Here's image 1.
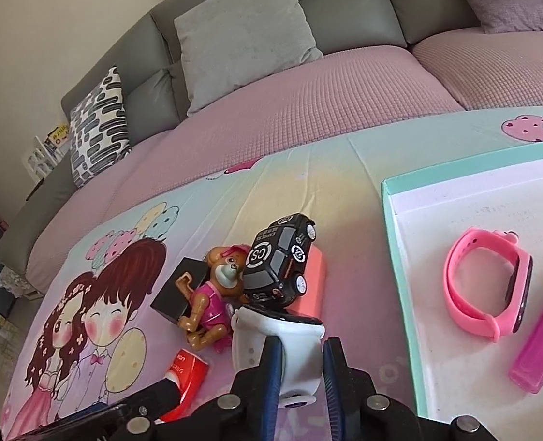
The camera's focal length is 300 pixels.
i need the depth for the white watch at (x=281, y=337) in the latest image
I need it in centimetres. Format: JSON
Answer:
{"result_cm": 10.5}
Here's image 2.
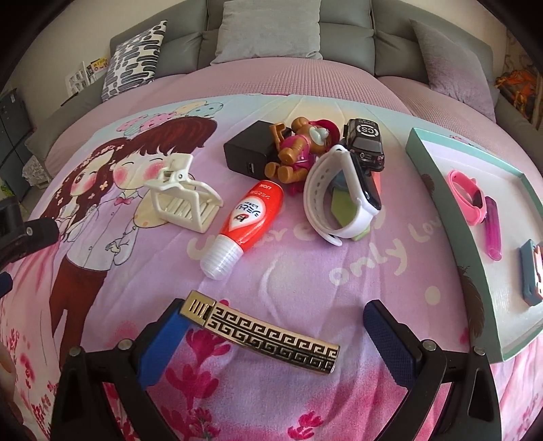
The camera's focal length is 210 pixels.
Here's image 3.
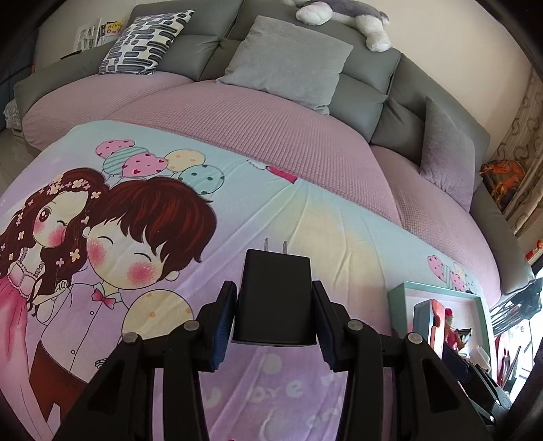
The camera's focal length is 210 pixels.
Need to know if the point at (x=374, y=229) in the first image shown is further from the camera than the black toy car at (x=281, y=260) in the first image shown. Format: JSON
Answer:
{"result": true}
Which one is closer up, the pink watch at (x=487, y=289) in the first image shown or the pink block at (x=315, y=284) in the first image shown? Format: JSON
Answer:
{"result": "pink watch"}
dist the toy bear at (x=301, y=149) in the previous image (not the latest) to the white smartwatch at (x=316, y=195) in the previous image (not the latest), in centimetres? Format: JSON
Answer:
{"result_cm": 3.5}
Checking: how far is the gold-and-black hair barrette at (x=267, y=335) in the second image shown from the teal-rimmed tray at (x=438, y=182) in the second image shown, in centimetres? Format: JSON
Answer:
{"result_cm": 17.3}
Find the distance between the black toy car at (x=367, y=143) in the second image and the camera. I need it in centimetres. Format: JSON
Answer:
{"result_cm": 12.7}
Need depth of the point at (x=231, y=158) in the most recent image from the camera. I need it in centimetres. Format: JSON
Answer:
{"result_cm": 29.7}
